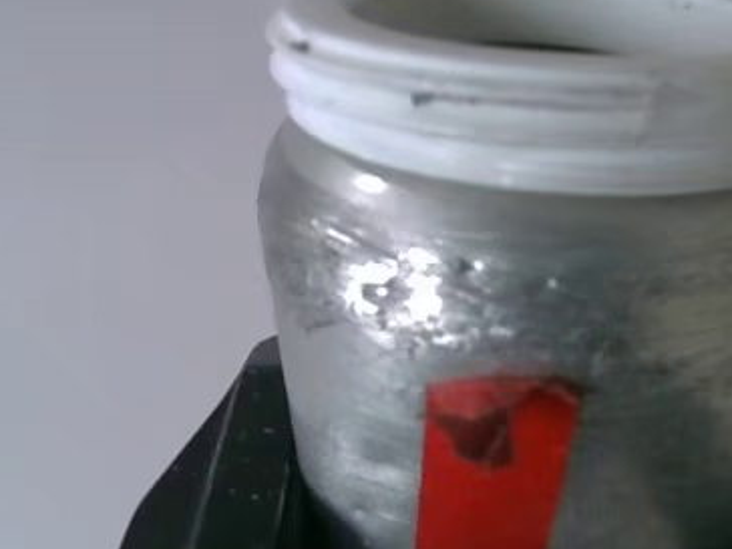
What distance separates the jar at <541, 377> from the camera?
About 5.3 cm.
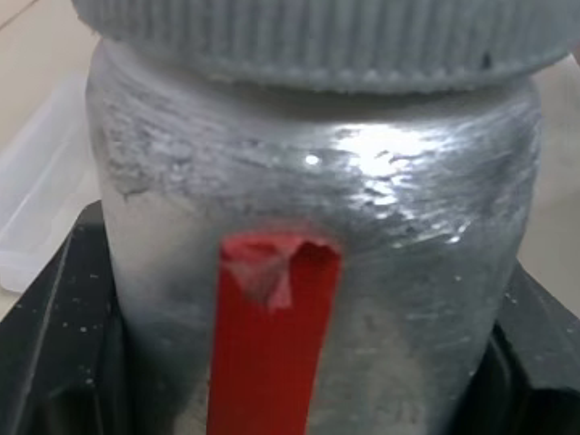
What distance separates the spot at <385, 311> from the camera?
About 5.9 cm.
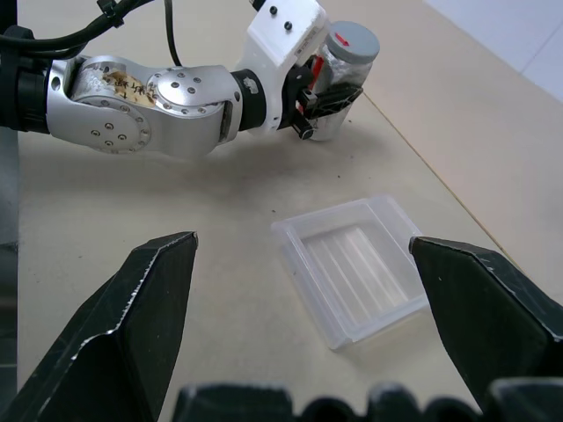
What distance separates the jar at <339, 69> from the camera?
About 30.8 cm.
